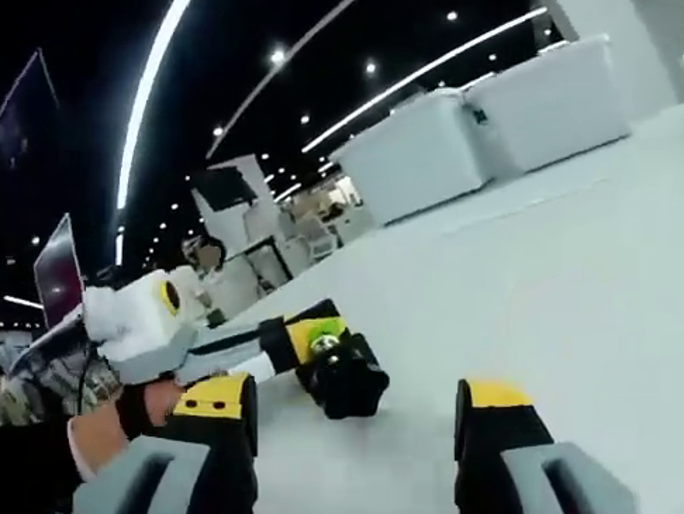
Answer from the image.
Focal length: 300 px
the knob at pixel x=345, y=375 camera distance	14.6 centimeters.
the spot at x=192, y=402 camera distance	8.3 centimeters.
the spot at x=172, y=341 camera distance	17.1 centimeters.
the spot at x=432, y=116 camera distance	63.4 centimeters.
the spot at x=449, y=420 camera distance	11.8 centimeters.
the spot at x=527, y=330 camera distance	14.6 centimeters.
